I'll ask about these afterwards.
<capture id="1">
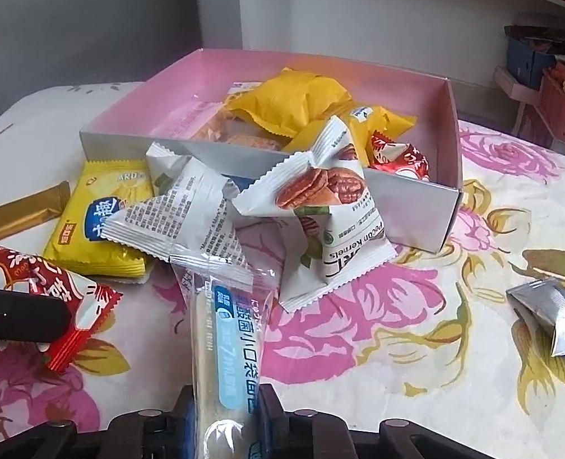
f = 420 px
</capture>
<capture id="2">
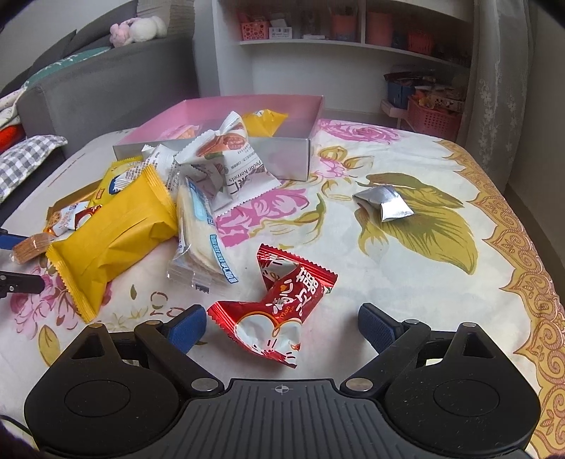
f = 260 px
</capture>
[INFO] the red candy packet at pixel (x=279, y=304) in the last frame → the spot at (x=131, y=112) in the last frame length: 0.858 m
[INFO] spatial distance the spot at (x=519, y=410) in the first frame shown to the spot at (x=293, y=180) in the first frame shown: 0.155 m
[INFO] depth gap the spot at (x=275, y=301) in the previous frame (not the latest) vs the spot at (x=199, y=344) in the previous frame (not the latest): 0.082 m
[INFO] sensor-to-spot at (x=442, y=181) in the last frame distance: 0.267 m
